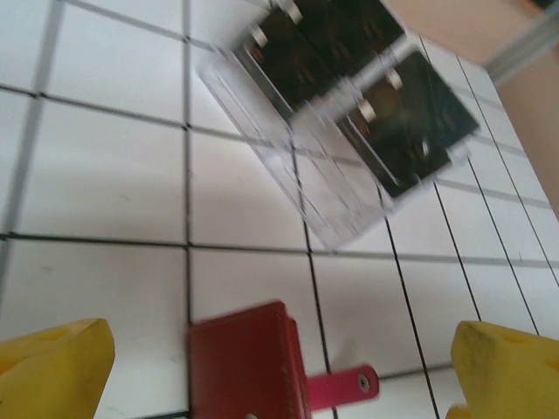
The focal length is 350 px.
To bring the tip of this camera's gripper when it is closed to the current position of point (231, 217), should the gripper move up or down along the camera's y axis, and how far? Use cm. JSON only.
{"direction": "up", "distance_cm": 2.9}

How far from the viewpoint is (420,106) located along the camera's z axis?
0.910 ft

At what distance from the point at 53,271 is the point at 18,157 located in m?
0.07

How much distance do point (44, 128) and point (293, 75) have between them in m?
0.18

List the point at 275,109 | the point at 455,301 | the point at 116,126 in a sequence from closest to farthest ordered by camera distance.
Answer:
the point at 116,126
the point at 275,109
the point at 455,301

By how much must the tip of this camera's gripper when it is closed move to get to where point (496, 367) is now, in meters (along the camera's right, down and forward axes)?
(0.047, 0.000, -0.018)

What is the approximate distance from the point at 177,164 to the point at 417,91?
199 mm

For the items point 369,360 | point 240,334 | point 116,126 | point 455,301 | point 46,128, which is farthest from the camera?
point 455,301

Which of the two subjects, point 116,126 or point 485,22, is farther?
point 485,22

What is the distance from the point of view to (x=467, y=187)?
0.45 meters

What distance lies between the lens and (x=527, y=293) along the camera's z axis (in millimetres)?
415

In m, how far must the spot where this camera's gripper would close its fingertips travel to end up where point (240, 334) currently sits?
0.10

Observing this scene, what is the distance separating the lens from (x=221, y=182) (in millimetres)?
269

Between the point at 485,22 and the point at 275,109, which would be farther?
the point at 485,22

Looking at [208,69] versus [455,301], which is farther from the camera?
[455,301]

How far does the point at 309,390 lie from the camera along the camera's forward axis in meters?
0.23

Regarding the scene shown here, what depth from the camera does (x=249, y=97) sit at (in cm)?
31.7

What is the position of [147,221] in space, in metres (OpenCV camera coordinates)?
(-0.087, 0.006, 0.228)

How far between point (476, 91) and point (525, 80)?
0.522 feet

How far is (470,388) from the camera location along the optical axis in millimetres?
87

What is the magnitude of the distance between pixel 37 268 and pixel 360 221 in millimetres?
252

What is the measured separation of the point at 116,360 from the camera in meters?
0.19

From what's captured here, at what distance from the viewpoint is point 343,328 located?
0.27 meters

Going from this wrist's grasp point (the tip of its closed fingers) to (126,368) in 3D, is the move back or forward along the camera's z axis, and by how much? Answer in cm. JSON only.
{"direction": "forward", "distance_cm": 9.5}

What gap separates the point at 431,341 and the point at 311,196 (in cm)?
16.9

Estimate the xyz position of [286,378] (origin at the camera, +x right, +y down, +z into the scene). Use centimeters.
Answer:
(0.4, 7.9, 16.3)

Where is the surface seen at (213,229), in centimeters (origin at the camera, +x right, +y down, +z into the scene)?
(-4.6, 1.3, 24.9)
